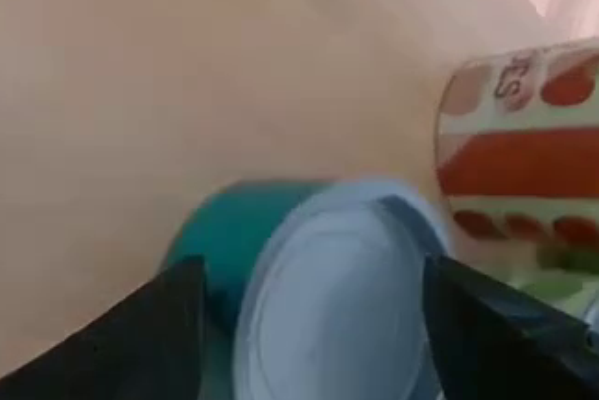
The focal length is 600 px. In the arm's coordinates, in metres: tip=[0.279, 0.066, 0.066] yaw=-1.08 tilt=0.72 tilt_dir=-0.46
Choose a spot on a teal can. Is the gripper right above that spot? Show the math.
Teal can: pixel (325, 347)
Spot straight below the gripper: (288, 270)
Error right in the picture ≈ 0.009 m
Error up in the picture ≈ -0.016 m
Picture right, in the arm's axes = (cos(yaw), sin(yaw)) = (cos(-1.08), sin(-1.08)) = (0.471, -0.882)
Picture up, in the arm's axes = (-sin(yaw), cos(yaw)) = (0.882, 0.471)
Move = error right * picture right + error up * picture up = 0.009 * (0.471, -0.882) + (-0.016) * (0.882, 0.471) = (-0.010, -0.015) m
Target = tip + move = (0.279, 0.066) + (-0.010, -0.015) = (0.269, 0.051) m
Length of the move = sqrt((-0.010)^2 + (-0.015)^2) = 0.018 m
Lined up (within 0.02 m)? 0.018 < 0.02, so yes
